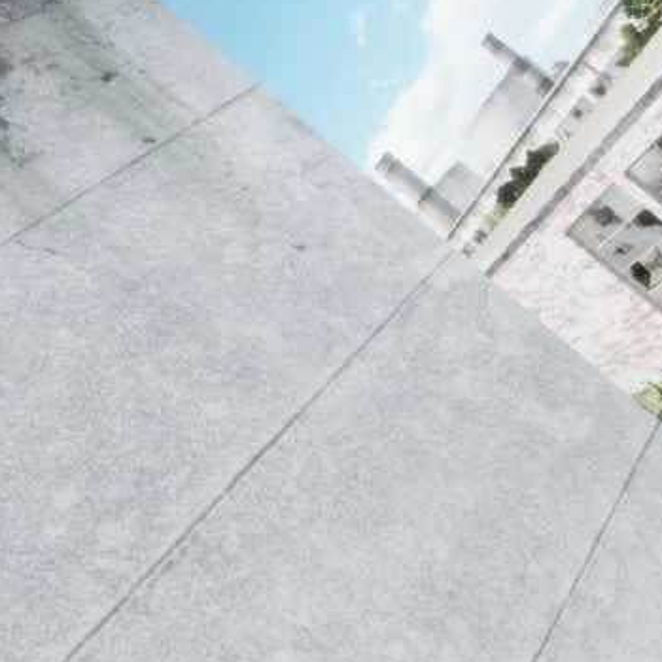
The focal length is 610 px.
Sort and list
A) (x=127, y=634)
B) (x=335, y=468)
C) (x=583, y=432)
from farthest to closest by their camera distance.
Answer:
(x=583, y=432) > (x=335, y=468) > (x=127, y=634)

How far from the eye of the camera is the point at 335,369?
2700 millimetres

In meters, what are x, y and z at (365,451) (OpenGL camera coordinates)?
(0.15, -0.52, -2.55)

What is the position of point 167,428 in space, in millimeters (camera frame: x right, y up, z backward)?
(-647, -395, -2369)

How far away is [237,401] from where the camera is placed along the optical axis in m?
2.50

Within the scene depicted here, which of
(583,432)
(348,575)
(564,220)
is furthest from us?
(564,220)

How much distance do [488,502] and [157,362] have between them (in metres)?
1.54

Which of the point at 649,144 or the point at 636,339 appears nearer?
the point at 649,144

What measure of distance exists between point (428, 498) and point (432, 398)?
471 mm

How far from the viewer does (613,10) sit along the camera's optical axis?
42.0m

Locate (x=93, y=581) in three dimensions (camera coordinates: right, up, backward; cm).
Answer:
(-83, -88, -204)

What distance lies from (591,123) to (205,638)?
55.9 ft

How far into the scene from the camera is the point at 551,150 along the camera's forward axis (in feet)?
112

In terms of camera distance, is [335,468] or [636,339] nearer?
[335,468]

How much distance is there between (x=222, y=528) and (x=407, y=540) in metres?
0.76

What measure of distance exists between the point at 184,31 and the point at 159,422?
225cm

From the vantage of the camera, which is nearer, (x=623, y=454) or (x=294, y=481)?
(x=294, y=481)

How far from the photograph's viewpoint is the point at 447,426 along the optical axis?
8.91ft

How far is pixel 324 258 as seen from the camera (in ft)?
9.75

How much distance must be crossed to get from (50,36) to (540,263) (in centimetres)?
1369

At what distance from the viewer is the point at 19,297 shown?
2.46 meters

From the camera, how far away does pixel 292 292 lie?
2.83 metres

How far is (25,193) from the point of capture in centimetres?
269
